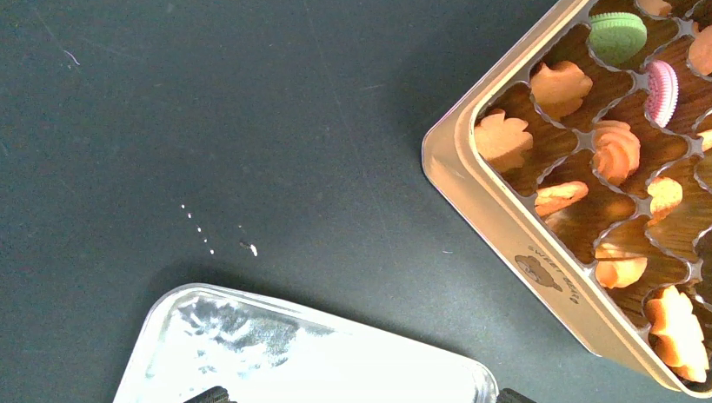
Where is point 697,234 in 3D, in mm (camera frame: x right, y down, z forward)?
(174, 17, 187)

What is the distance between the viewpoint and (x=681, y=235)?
19.0cm

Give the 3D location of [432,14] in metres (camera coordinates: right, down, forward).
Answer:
(0.044, -0.108, 0.216)

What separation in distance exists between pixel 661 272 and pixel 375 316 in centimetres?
14.4

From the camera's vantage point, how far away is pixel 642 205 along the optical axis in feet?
0.561

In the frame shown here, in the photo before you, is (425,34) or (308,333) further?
(425,34)

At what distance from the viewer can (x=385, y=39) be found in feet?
0.688

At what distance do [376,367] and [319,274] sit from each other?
2.31 inches

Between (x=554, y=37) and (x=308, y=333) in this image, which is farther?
(x=308, y=333)

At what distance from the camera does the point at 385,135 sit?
207mm

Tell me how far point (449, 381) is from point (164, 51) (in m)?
0.229

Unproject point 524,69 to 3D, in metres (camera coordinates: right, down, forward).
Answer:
(0.075, -0.059, 0.166)

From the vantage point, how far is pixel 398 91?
21.0cm

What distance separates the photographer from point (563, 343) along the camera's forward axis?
22.2cm

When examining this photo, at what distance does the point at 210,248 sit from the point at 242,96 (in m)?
0.078

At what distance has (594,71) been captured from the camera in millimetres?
183

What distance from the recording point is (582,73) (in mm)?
184

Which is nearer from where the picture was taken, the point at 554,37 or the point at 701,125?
the point at 554,37

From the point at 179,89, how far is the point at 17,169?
8.0 cm

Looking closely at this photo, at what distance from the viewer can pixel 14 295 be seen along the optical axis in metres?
0.172

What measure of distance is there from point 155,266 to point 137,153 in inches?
2.18
